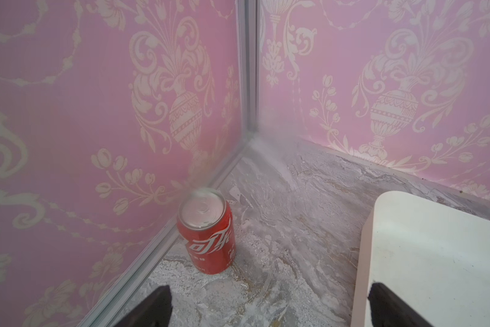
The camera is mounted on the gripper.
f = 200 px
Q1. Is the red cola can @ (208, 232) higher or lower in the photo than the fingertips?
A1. higher

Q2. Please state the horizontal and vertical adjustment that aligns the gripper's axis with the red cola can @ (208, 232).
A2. left by 6.8 centimeters, then down by 6.1 centimeters

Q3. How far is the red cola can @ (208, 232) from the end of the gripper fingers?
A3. 14.4 centimeters

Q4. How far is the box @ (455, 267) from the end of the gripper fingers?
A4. 38.2 centimeters

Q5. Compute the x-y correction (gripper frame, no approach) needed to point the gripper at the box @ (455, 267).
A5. right by 29.3 centimeters, then down by 17.8 centimeters

